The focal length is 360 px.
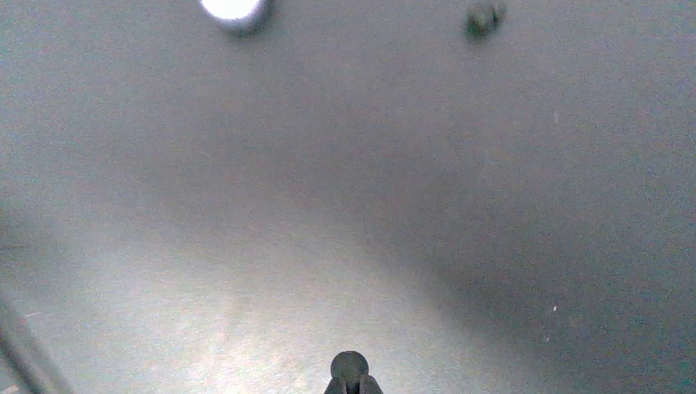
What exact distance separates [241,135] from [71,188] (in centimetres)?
13.7

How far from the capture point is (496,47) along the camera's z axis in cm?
24.6

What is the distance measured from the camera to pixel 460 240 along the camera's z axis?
219mm

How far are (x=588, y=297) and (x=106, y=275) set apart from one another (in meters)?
0.308

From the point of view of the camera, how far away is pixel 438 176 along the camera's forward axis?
9.06 inches

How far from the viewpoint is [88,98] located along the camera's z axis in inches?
11.10

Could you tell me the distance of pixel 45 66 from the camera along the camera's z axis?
0.296m

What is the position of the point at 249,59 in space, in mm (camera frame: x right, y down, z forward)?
(-72, -106, 270)

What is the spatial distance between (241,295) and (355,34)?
20.1 centimetres

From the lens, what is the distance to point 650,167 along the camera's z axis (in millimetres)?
214

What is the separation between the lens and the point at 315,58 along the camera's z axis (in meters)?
0.262

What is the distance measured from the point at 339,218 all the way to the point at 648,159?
194 millimetres

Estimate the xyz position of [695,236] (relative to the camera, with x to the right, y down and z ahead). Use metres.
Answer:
(0.202, 0.022, 0.203)

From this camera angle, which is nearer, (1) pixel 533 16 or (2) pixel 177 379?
(2) pixel 177 379

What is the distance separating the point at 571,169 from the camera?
8.67 inches

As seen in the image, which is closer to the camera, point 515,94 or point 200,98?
point 515,94

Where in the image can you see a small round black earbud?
(349, 365)
